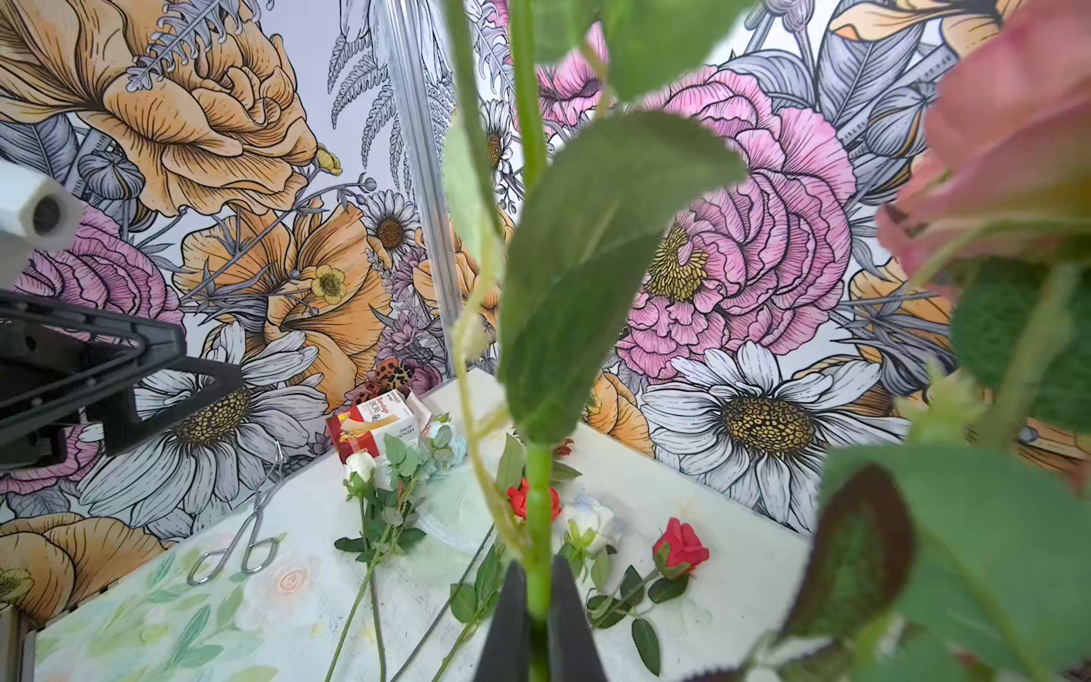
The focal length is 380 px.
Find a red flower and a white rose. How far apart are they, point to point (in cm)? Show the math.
Red flower: pixel (683, 555), depth: about 45.1 cm
White rose: pixel (585, 510), depth: about 48.6 cm
Gap in the image plane: about 11.8 cm
Depth gap = 48.6 - 45.1 = 3.5 cm
Total distance = sqrt(gap in the image plane^2 + depth gap^2) = sqrt(11.8^2 + 3.5^2) = 12.3 cm
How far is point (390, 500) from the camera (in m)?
0.553
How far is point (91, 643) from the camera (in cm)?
43.7
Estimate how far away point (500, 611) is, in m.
0.076
